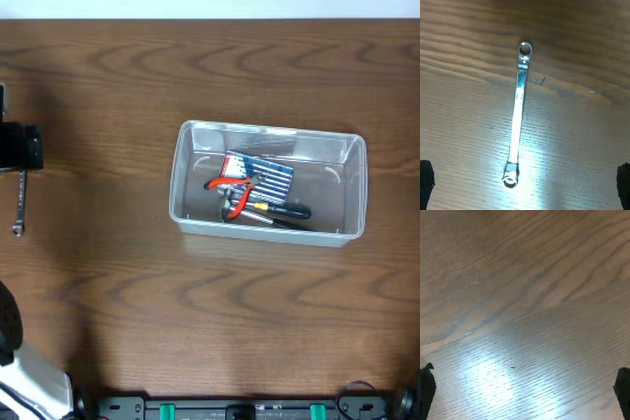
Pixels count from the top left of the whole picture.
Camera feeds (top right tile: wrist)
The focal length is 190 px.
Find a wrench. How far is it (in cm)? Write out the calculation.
Pixel: (518, 111)
Edges: (509, 187), (525, 41)
Size in the image = sqrt((525 - 509)**2 + (187 - 41)**2) = 147 px
Physical size ~ 16.9 cm
Distance = focal length * physical size / size in the image = 190 * 16.9 / 147 = 21.8 cm
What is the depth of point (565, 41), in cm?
19.8
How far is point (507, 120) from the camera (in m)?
0.218
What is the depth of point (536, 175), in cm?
22.9
